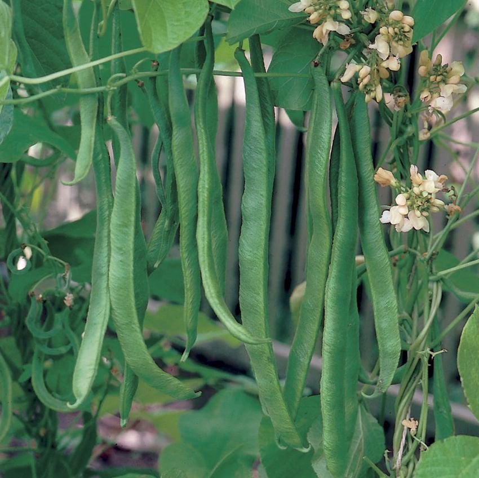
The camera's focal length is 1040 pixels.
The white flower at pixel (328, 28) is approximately 1.5 centimeters in width.
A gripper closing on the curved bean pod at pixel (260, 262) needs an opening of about 1.7 centimeters.
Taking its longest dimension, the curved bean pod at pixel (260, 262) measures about 25.5 centimeters.
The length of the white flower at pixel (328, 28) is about 2.3 centimeters.
